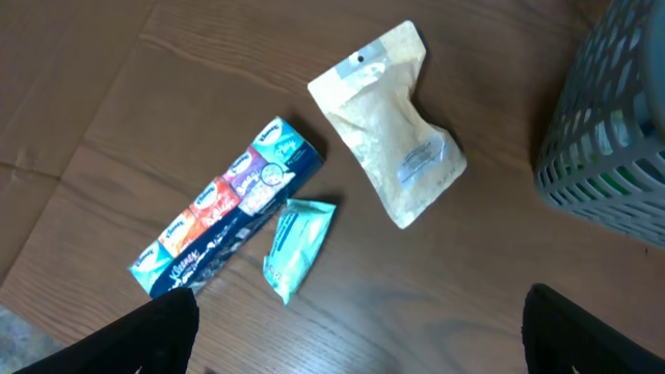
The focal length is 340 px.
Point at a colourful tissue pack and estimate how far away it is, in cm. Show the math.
Position in the image: (245, 193)
Edge pixels: (149, 293), (302, 137)
Span in the image = √((302 - 149)² + (293 - 137)²) = 219 px
Physical span ≈ 26.2 cm
Distance from the camera = focal length · physical span / span in the image = 340 · 26.2 / 219 = 40.7 cm
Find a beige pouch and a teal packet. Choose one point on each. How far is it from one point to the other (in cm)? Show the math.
Beige pouch: pixel (405, 150), depth ≈ 39.7 cm
Teal packet: pixel (306, 217), depth ≈ 39.5 cm
Offset in the image plane ≈ 14.1 cm
Depth offset = 39.7 - 39.5 = 0.2 cm
Total distance = √(offset in the image plane² + depth offset²) = √(14.1² + 0.2²) = 14.1 cm
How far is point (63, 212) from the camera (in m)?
0.51
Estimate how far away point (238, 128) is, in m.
0.49
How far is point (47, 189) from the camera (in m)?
0.51
